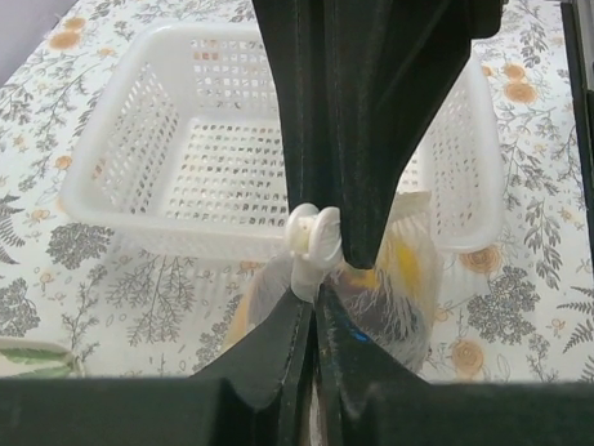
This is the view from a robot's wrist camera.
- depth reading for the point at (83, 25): 72.6 centimeters.
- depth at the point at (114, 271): 48.1 centimeters.
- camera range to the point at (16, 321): 45.3 centimeters.
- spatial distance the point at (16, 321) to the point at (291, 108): 43.0 centimeters.
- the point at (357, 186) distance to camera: 11.8 centimeters.
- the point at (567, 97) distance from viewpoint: 61.3 centimeters.
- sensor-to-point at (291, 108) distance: 12.0 centimeters.
